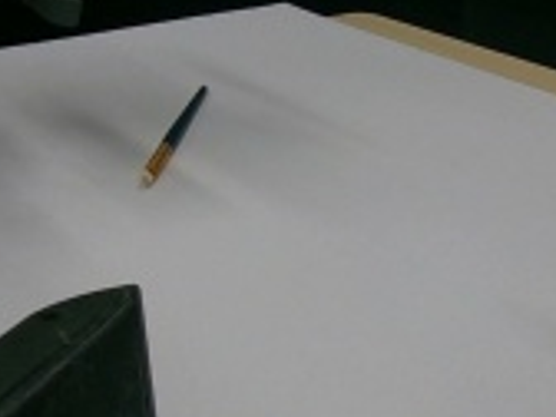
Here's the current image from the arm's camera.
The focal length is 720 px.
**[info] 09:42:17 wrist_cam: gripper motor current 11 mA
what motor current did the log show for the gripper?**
11 mA

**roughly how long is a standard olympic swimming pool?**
it's 50 meters long.

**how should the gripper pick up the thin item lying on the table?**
close gently across the middle of its handle and keep clear of the bristles.

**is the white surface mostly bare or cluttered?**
mostly bare

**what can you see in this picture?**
a small paintbrush on a white surface, a dark gripper finger at the edge, and a strip of tan at the back.

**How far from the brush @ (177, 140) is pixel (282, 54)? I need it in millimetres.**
186

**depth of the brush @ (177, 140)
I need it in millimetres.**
457

